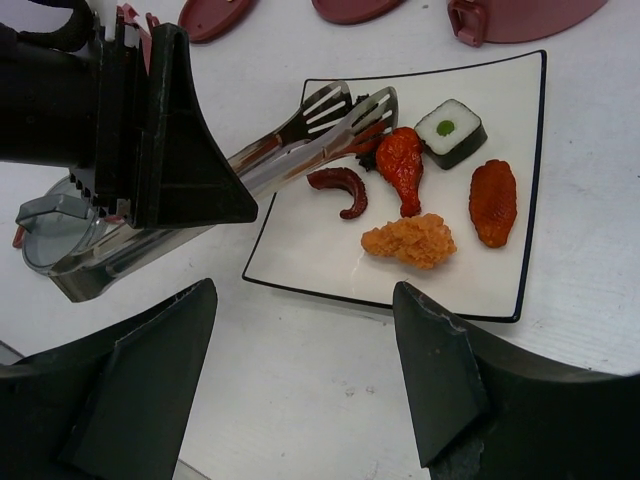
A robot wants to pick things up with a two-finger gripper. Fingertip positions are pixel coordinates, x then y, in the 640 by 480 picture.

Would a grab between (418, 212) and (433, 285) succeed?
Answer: Yes

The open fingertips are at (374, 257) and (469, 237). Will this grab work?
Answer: No

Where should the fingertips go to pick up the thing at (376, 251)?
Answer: [[416, 206], [424, 293]]

